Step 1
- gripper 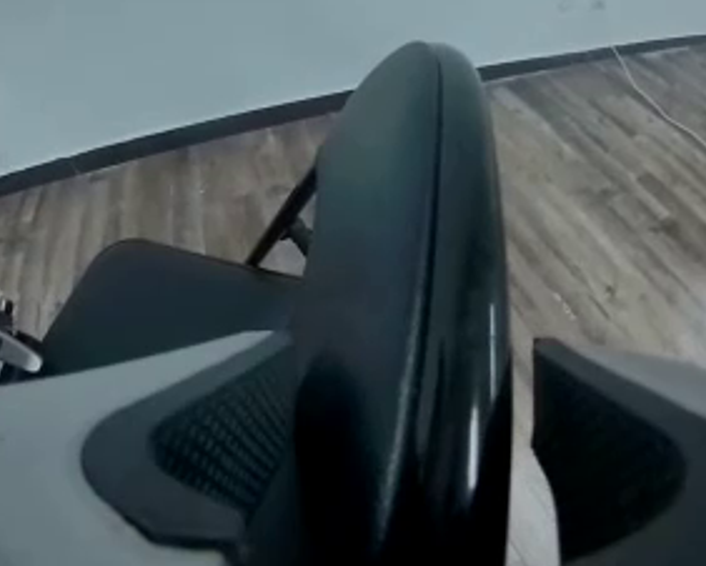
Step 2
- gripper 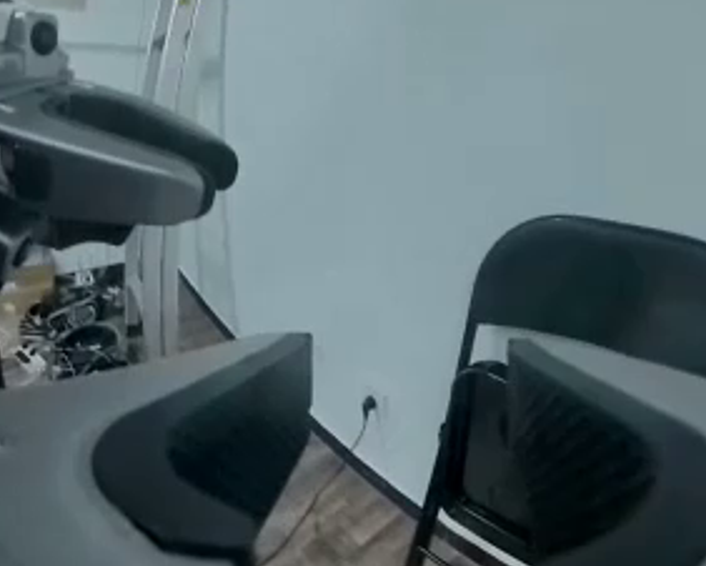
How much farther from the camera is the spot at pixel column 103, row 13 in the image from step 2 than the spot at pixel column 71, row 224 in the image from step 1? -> 966 millimetres
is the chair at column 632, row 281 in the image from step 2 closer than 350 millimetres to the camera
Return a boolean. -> False
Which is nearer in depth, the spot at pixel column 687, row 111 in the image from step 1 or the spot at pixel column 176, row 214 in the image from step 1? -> The spot at pixel column 176, row 214 in the image from step 1
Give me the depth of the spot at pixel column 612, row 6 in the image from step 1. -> 1179 millimetres
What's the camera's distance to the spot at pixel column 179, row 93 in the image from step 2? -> 1424 millimetres
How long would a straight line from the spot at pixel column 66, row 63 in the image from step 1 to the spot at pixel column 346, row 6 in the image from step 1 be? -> 876 millimetres
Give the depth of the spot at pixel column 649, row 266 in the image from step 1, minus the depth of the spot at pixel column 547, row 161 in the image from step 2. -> 451 millimetres
